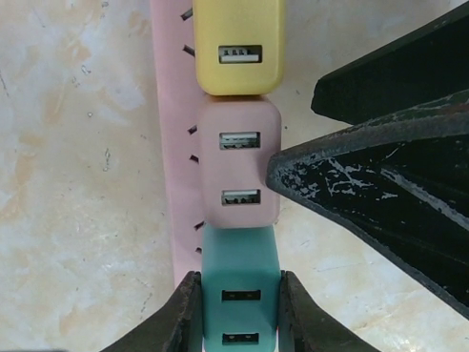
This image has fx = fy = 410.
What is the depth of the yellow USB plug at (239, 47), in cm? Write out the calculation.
Physical span ~ 2.5 cm
Endpoints: (195, 47), (283, 47)
Span in pixels = 283 - 195 = 88 px
Distance from the camera = focal length * physical span / span in pixels = 410 * 2.5 / 88 = 11.6 cm
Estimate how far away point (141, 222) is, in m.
0.211
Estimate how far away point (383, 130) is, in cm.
9.3
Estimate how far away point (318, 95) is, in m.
0.151
